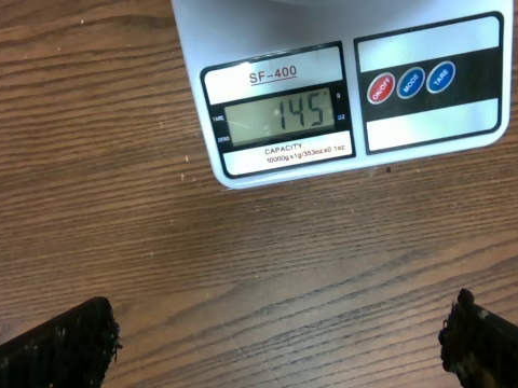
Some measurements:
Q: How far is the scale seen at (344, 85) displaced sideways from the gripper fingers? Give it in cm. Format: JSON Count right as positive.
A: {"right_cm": 2.8}
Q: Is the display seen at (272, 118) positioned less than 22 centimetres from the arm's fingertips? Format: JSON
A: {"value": true}
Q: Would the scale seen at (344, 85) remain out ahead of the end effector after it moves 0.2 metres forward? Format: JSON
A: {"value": false}
